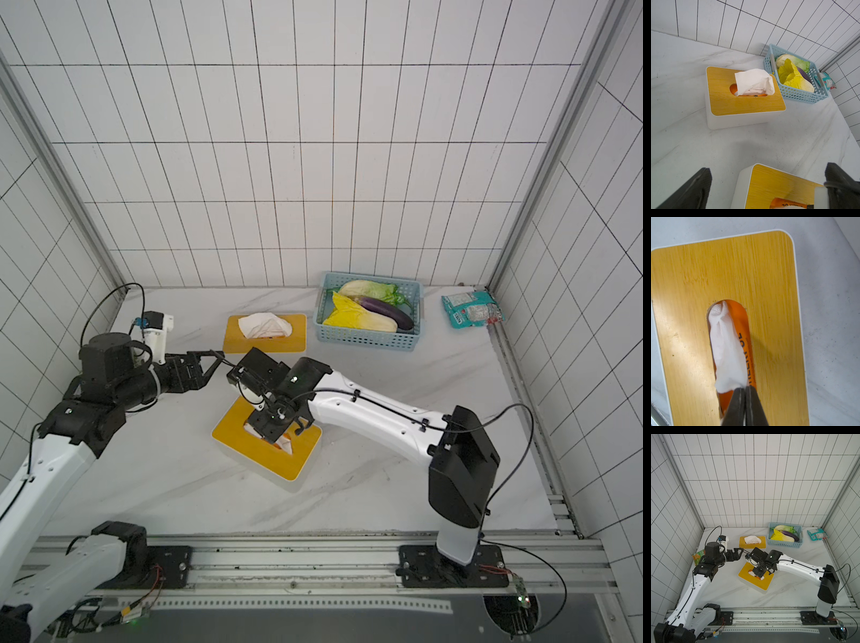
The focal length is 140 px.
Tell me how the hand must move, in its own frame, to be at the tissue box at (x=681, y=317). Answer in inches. 2.2 inches left, 1.1 inches up, 1.9 inches forward
